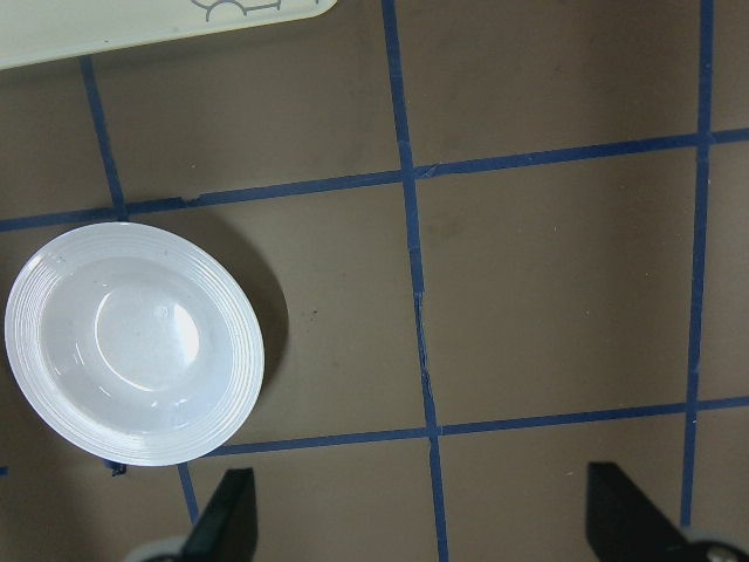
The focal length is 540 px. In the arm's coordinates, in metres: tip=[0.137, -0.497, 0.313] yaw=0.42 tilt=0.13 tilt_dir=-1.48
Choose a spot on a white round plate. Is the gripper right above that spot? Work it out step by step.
White round plate: at (134, 340)
Spot straight below the gripper: (407, 270)
Gap right in the image ~ -0.245 m
Gap up in the image ~ -0.061 m
Image right, in the arm's axes = (cos(yaw), sin(yaw)) = (cos(0.42), sin(0.42)) = (0.913, 0.408)
Image up, in the arm's axes = (-sin(yaw), cos(yaw)) = (-0.408, 0.913)
Move = gap right * image right + gap up * image up = -0.245 * (0.913, 0.408) + (-0.061) * (-0.408, 0.913) = (-0.199, -0.156) m
Goal = tip + move = (0.137, -0.497) + (-0.199, -0.156) = (-0.062, -0.653) m
Length of the move = sqrt((-0.199)**2 + (-0.156)**2) = 0.253 m
Lined up (within 0.02 m)? 0.253 >= 0.02, so no
